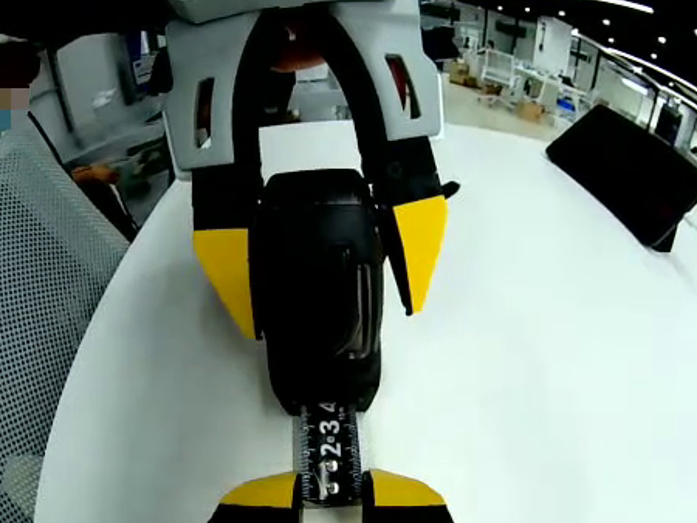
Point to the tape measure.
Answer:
[318, 291]

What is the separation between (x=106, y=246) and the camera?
232 mm

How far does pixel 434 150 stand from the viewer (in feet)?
1.212

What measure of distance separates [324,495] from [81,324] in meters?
0.223

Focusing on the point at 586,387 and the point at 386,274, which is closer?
the point at 586,387

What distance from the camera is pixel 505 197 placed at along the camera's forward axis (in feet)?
0.955

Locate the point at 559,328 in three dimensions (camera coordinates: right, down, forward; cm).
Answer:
(13.5, 3.7, 17.4)

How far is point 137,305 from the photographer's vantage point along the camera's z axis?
0.611ft

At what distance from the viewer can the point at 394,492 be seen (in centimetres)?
7.7

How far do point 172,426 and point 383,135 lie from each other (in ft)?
0.517

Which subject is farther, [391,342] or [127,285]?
[127,285]

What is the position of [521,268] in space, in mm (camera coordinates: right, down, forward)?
(124, 1, 214)

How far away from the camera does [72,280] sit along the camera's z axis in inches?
7.52

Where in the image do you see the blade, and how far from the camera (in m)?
(330, 452), 0.110 m

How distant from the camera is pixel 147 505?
9.5 centimetres

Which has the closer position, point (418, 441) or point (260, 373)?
point (418, 441)

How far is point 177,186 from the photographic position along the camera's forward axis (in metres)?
0.312

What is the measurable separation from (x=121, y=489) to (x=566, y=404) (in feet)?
0.758

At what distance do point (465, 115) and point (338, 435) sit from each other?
10.961 feet
